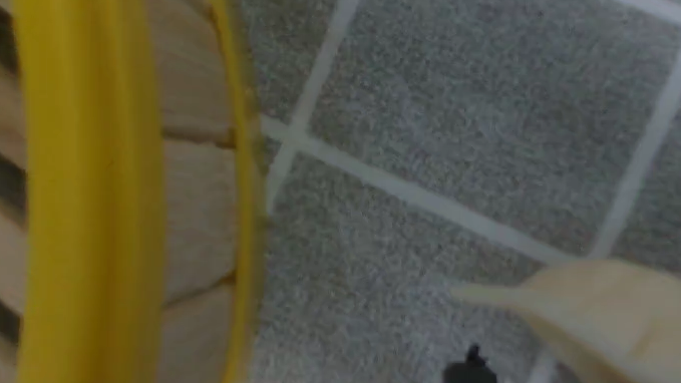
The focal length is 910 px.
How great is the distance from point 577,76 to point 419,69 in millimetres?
23

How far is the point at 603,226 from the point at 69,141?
0.283 ft

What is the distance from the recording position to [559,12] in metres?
0.138

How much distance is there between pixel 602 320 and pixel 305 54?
5.8 cm

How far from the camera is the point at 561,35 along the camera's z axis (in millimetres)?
138

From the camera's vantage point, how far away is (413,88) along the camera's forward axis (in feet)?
0.456

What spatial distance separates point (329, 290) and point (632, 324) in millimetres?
43

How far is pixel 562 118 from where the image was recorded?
0.137 m

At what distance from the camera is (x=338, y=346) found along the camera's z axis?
137mm

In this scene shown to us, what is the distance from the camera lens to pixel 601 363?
0.414 feet

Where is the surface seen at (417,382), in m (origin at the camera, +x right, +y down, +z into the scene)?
(0.011, 0.029, 0.136)

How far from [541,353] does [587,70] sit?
42 millimetres

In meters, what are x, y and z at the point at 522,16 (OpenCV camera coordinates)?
(0.027, -0.026, 0.138)

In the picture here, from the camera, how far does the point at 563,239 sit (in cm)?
13.6

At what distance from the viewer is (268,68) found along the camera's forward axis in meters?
0.141

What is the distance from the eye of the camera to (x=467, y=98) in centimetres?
13.8

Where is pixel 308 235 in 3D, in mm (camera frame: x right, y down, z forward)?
(-5, 7, 139)
